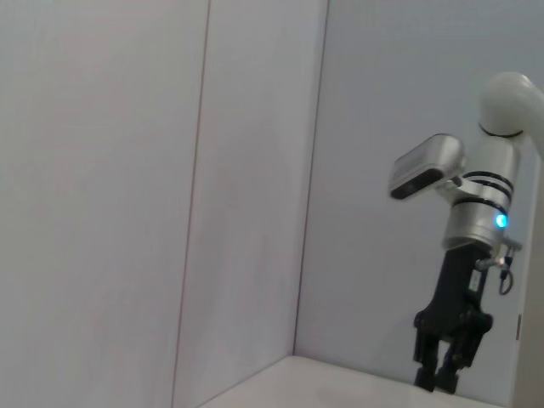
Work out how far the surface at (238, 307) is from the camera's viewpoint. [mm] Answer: 836 mm or so.
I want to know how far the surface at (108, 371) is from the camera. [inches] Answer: About 22.8 in.
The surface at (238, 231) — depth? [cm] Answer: Around 81.0 cm.
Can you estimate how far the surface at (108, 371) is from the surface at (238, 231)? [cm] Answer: I'd say 30.1 cm.
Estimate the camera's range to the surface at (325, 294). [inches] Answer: Somewhere near 40.4 in.
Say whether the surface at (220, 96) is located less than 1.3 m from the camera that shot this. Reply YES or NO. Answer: YES
